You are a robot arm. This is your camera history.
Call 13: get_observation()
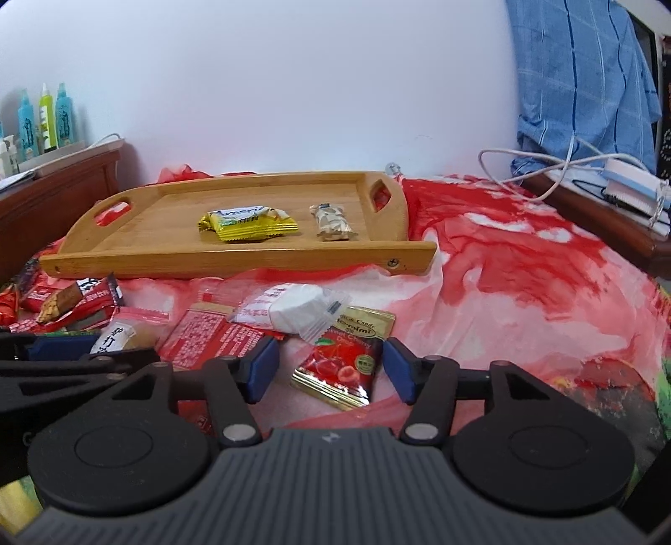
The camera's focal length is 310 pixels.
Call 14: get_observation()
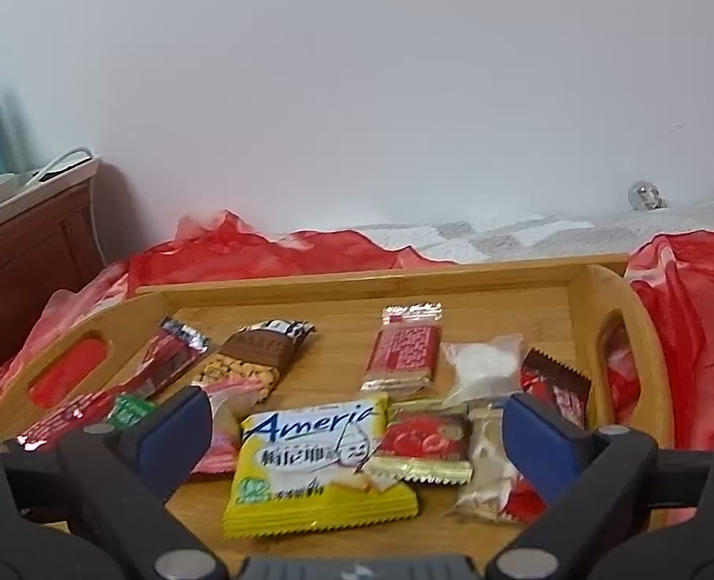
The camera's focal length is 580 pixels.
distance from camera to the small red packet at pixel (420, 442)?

About 0.239 m

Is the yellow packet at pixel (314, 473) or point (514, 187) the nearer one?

The yellow packet at pixel (314, 473)

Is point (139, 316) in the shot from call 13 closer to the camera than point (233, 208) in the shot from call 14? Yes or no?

Yes

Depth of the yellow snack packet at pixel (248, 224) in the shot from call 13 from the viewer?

About 0.255 m

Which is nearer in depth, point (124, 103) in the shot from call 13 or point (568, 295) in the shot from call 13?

Point (568, 295) in the shot from call 13

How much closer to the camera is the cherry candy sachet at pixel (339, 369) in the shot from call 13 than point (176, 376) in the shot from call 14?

0.214 m

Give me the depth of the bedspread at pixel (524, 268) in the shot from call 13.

About 0.244 m

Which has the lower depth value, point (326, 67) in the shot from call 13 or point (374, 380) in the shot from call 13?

Point (374, 380) in the shot from call 13

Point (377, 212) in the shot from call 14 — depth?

About 0.661 m

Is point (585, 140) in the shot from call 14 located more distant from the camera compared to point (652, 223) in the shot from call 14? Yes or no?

Yes

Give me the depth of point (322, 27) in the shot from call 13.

About 0.522 m

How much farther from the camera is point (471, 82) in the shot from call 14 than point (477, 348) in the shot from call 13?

0.405 m

